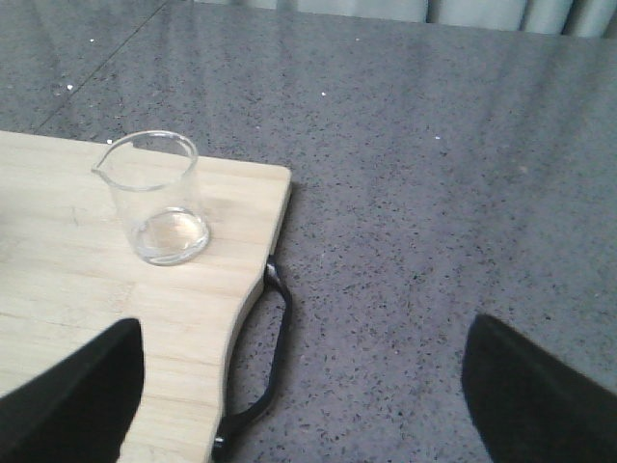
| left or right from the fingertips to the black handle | left |
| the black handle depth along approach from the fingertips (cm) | 6.7 |
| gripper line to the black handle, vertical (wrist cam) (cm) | down: 8.7 |
